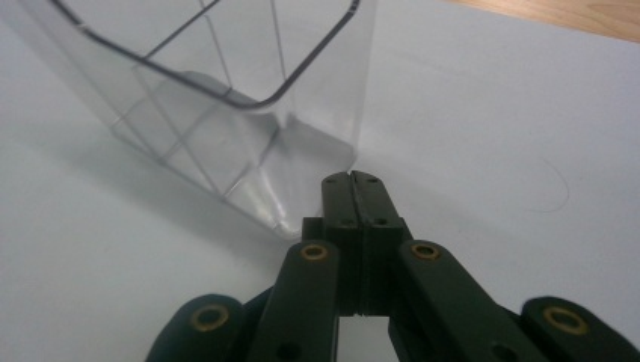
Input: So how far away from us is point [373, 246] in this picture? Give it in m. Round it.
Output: 0.08 m
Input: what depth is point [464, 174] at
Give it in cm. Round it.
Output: 16 cm
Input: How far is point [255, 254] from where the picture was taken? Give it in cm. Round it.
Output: 15 cm
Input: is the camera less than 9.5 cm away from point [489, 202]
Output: no
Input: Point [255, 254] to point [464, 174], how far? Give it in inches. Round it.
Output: 4 in
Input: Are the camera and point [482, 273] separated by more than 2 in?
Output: yes
